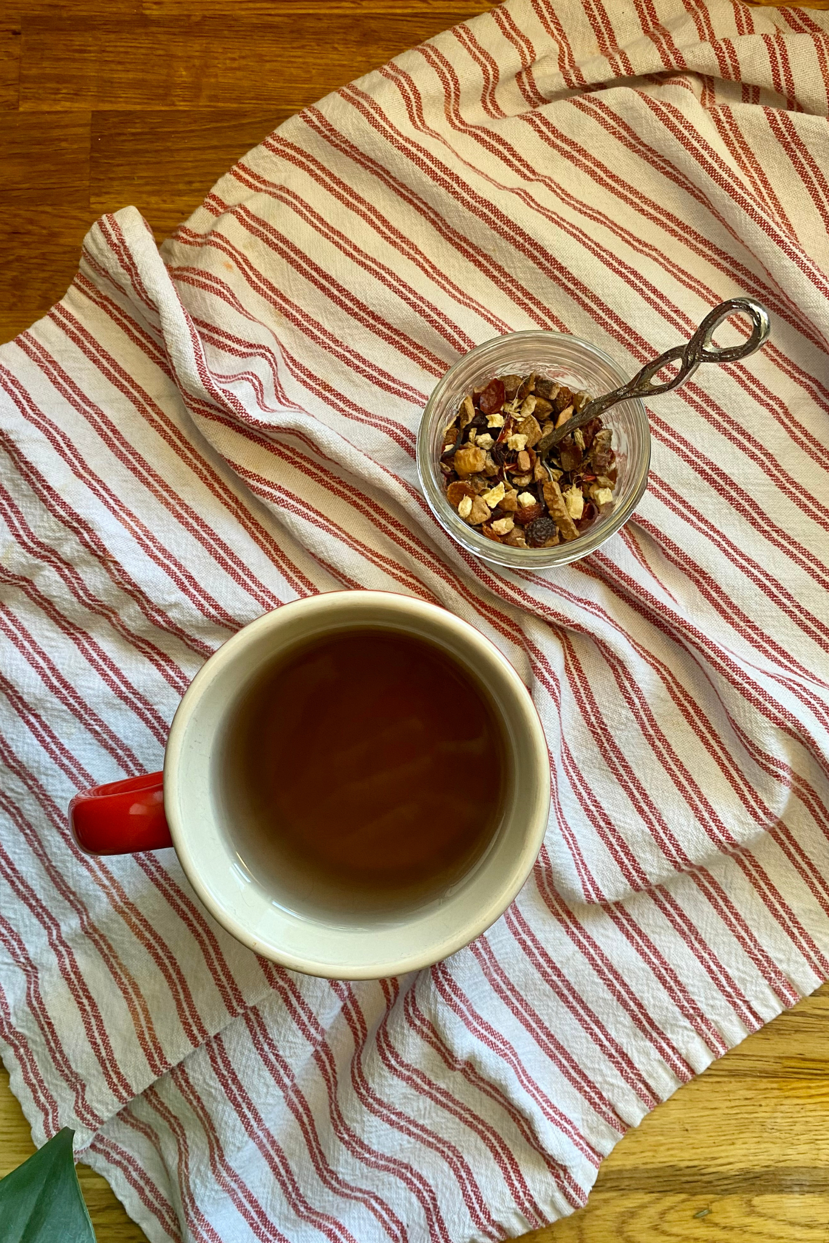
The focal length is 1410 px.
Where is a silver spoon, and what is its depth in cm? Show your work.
Location: (672, 356)
Edges: (536, 448), (767, 311)
Span in the image = √((767 - 536)² + (448 - 311)²) = 269 px
True span ≈ 6.6 cm
Depth = focal length × true span / span in the image = 1410 × 6.6 / 269 = 34.6 cm
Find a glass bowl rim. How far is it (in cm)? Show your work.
Location: (503, 550)
Edges: (509, 567), (548, 331)
Span in the image = √((548 - 509)² + (567 - 331)²) = 239 px
True span ≈ 6.8 cm
Depth = focal length × true span / span in the image = 1410 × 6.8 / 239 = 40.1 cm
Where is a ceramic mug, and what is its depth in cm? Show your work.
Location: (211, 837)
Edges: (70, 807), (547, 796)
Span in the image = √((547 - 70)² + (807 - 796)²) = 477 px
True span ≈ 11.5 cm
Depth = focal length × true span / span in the image = 1410 × 11.5 / 477 = 34.0 cm
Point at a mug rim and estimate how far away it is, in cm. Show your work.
Location: (190, 832)
Edges: (175, 720), (534, 861)
Span in the image = √((534 - 175)² + (861 - 720)²) = 386 px
True span ≈ 9.1 cm
Depth = focal length × true span / span in the image = 1410 × 9.1 / 386 = 33.2 cm
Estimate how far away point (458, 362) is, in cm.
40.7
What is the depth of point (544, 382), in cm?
41.1
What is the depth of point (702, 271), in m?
0.418
